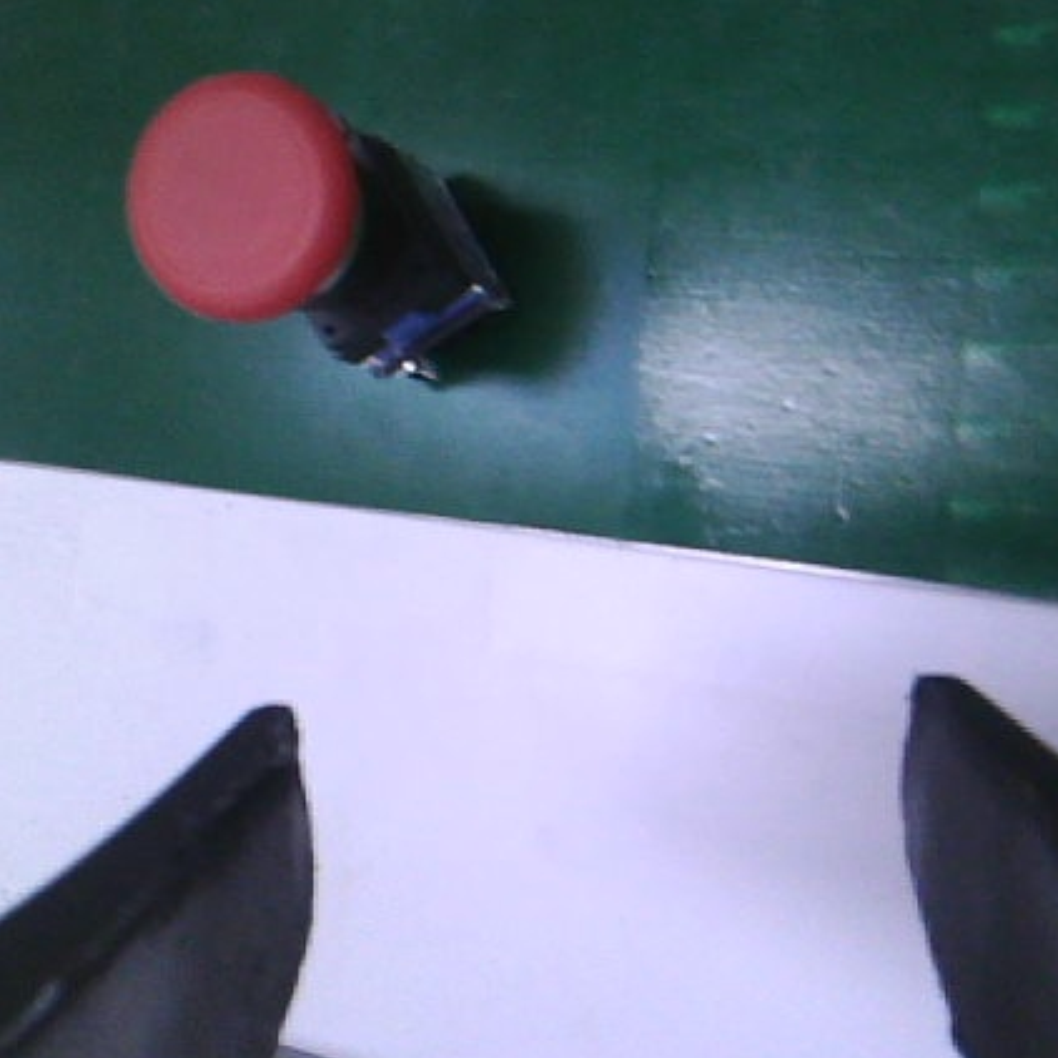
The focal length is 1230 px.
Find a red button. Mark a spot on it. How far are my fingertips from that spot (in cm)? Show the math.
Where the fingertips would meet: at (623, 788), depth: about 11.7 cm
Red button: at (244, 189), depth: about 19.7 cm
Forward = object depth - fingertip depth = 19.7 - 11.7 = 8.0 cm
Right of the fingertips: about -5.8 cm
Down from the fingertips: about -7.3 cm
Distance = sqrt(forward^2 + right^2 + down^2) = sqrt(8.0^2 + (-5.8)^2 + (-7.3)^2) = 12.3 cm
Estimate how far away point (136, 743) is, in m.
0.354
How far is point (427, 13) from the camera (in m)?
0.259
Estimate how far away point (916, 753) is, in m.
0.111
